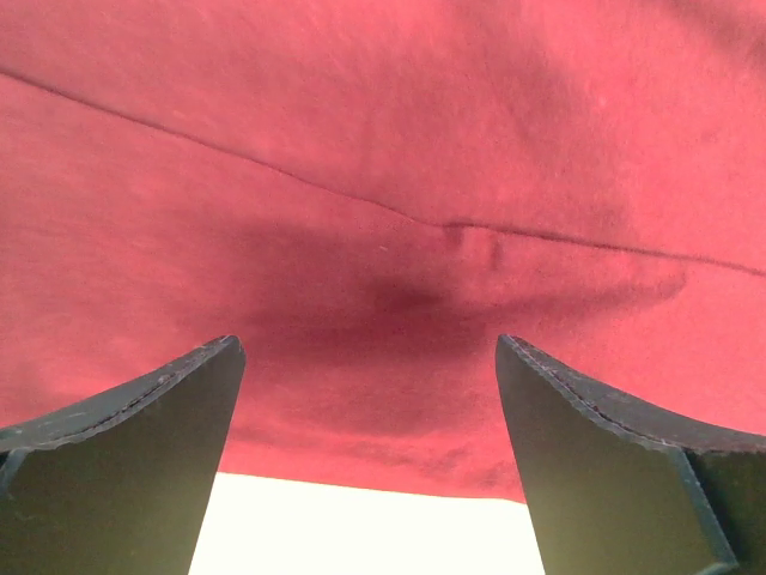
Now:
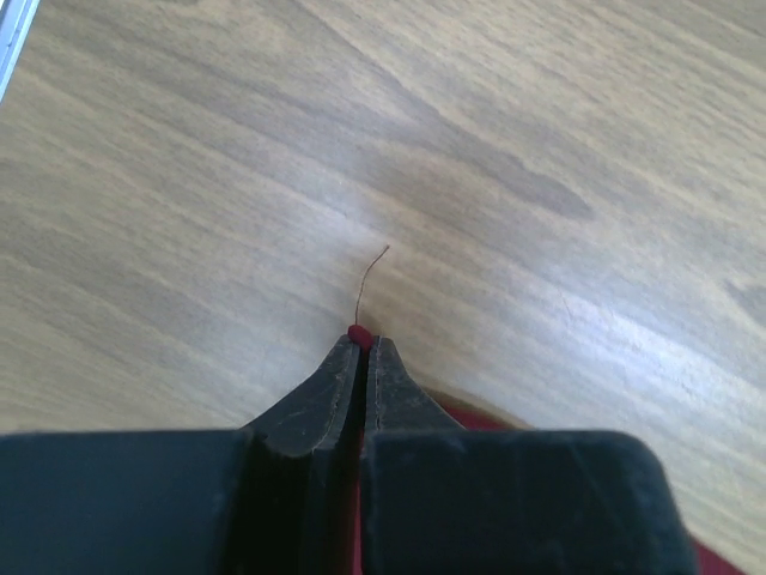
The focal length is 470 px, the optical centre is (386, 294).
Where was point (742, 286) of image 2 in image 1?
out of view
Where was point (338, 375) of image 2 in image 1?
on the gripper
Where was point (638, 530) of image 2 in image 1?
on the gripper
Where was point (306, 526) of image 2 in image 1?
on the gripper
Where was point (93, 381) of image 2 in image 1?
out of view
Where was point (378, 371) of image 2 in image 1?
on the gripper
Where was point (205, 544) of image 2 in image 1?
on the gripper
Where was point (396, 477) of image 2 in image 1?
on the gripper
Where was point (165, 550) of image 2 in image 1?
on the gripper
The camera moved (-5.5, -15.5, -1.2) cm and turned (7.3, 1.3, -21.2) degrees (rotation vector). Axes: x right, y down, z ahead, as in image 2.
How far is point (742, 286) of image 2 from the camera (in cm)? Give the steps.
In image 1: out of view, so can't triangulate
Depth by eye ≈ 14.7 cm
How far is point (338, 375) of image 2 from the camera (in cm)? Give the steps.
In image 1: it moves with the camera, so can't triangulate
Depth by eye ≈ 10.6 cm
